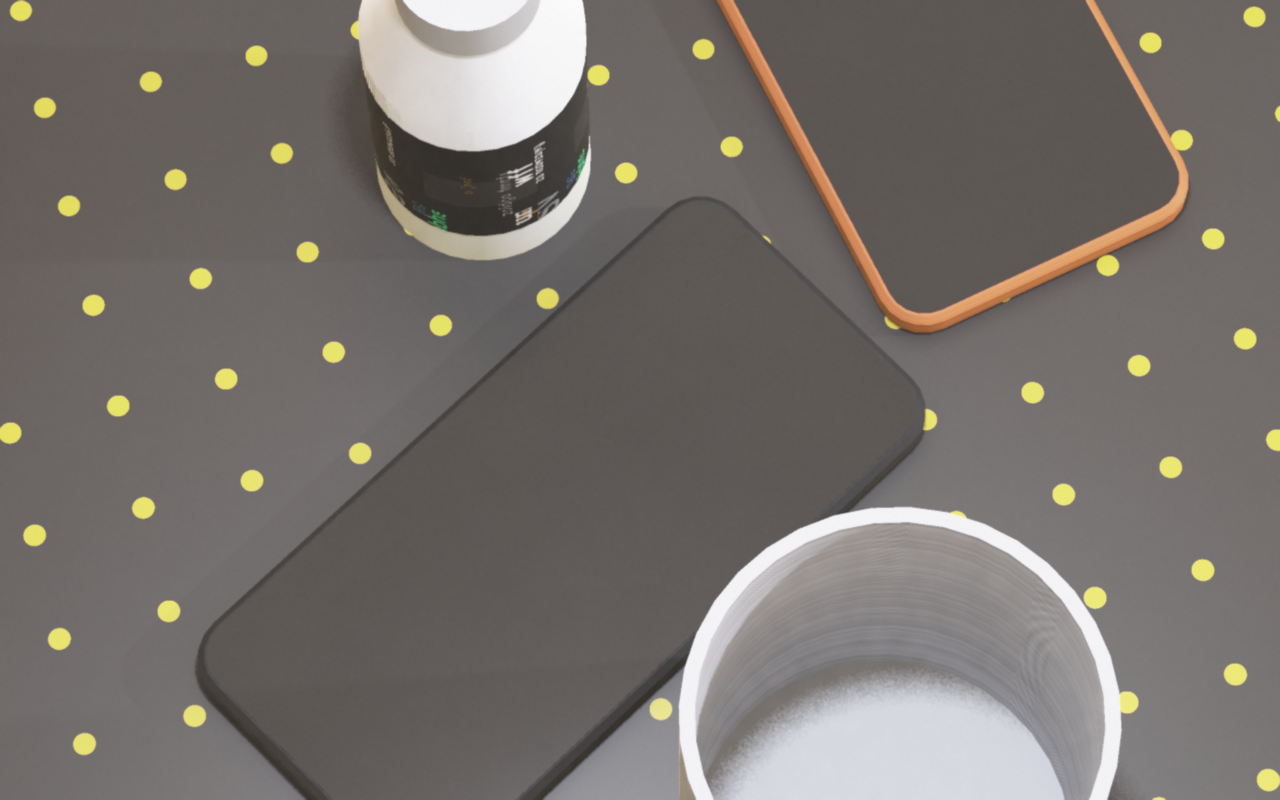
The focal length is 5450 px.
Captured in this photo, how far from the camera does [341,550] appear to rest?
1152 mm

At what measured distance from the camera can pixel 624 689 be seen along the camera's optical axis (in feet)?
3.746

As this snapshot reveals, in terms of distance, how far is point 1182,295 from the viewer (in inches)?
46.40

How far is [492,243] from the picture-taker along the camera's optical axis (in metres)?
1.173

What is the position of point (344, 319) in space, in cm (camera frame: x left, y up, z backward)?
(6.4, 1.7, -117.8)

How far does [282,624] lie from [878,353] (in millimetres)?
140

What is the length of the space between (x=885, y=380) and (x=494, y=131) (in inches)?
4.30

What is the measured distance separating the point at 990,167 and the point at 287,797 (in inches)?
8.03

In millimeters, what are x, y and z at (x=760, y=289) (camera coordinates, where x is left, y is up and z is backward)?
(-26, 24, -1171)

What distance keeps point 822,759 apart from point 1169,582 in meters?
0.084

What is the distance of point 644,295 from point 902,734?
0.363ft

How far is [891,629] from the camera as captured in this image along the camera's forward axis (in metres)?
1.126

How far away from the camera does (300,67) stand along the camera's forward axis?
1197 mm

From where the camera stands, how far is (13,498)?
1.165 metres

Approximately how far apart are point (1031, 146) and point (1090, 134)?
13 millimetres

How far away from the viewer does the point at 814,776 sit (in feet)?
3.740

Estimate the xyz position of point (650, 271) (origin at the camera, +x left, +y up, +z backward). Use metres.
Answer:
(-0.002, 0.028, -1.172)

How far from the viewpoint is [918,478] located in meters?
1.165
